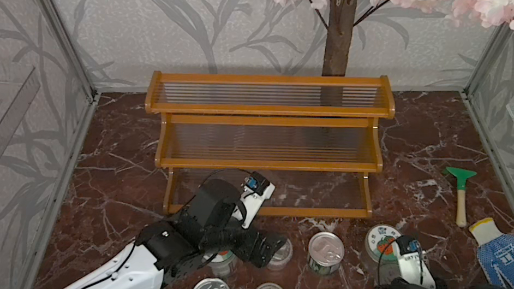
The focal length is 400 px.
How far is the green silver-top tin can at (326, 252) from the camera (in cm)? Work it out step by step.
Opposite edges: (326, 231), (326, 274)
True size ≈ 8.7 cm
Size in the image = 274 - 231 = 43 px
Distance from the camera = focal length · true size / size in the image = 400 · 8.7 / 43 = 80.9 cm
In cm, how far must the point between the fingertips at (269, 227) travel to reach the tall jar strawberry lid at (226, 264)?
12.6
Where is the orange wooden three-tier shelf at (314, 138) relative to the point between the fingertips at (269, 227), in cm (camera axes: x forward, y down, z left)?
34.0, -16.3, -13.3
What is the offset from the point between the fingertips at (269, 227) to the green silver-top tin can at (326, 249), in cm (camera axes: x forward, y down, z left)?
6.4, 6.3, -12.2
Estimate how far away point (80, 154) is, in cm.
109.3
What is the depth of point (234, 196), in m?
0.62
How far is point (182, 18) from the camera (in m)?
1.08
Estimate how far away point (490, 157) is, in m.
1.10
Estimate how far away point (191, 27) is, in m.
1.10
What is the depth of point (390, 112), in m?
0.78
